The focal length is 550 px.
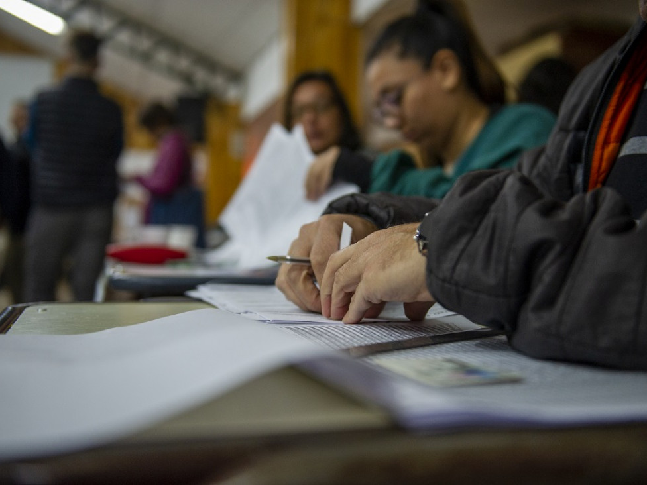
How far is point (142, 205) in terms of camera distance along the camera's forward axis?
4292 mm

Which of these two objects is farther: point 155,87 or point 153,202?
point 155,87

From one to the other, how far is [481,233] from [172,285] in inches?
20.0

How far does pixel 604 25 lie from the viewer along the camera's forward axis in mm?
3027

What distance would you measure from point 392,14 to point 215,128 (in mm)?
6098

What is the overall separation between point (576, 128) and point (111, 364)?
554 mm

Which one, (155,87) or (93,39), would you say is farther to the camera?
(155,87)

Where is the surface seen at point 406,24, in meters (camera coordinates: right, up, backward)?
(0.17, 0.46, -1.16)

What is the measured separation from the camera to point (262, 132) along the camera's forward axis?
700cm

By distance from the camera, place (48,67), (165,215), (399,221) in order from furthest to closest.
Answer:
(48,67), (165,215), (399,221)

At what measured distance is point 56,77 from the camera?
28.1 ft

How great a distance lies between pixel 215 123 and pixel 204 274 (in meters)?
8.32

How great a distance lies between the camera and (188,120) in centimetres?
749

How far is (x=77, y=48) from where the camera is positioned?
6.95ft

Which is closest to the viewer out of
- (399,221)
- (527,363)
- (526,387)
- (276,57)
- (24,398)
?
(24,398)

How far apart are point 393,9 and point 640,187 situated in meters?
2.73

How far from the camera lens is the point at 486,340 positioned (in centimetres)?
40

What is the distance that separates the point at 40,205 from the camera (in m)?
2.08

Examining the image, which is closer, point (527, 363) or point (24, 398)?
point (24, 398)

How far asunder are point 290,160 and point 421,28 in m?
0.41

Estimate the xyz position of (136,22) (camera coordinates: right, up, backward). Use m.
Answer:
(-2.41, 2.83, -7.18)

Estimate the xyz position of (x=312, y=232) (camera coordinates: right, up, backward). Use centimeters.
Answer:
(-1, 1, -59)

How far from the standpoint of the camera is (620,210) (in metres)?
0.33
